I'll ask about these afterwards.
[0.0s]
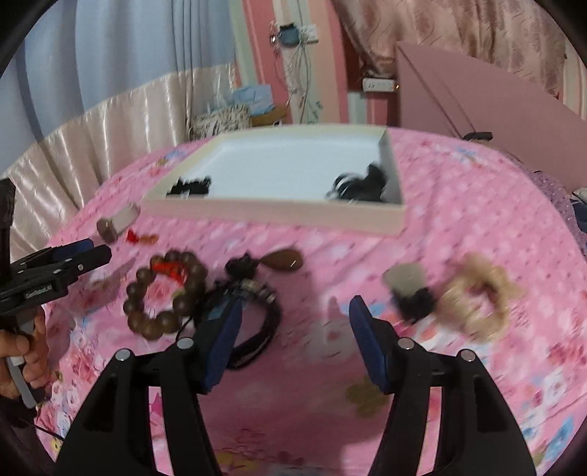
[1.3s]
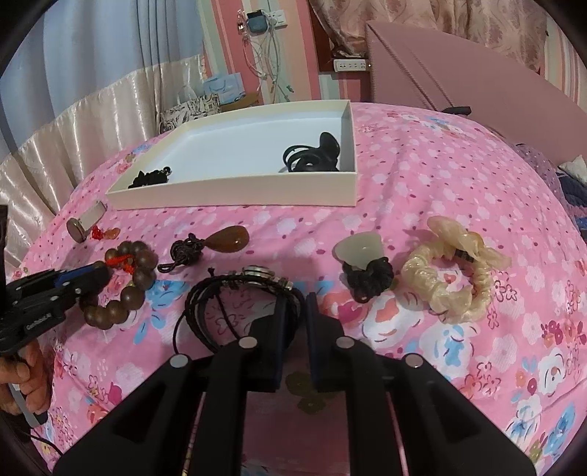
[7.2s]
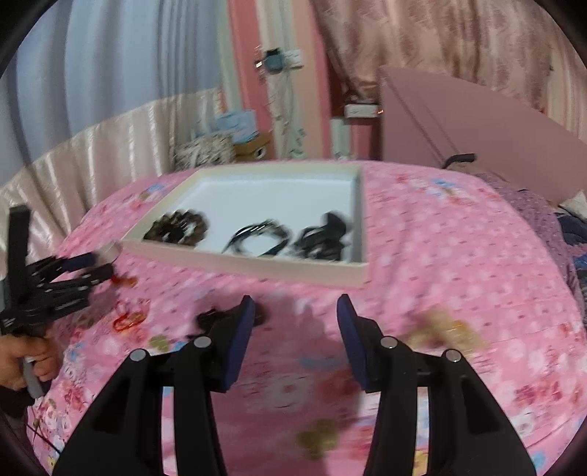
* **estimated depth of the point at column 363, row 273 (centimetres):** 19.0
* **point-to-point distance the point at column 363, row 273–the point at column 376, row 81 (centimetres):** 105.2
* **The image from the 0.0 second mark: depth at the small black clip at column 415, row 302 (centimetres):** 13.3
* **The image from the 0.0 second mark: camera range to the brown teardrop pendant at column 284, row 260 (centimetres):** 18.8
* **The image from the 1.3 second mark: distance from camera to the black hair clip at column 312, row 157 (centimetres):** 19.4
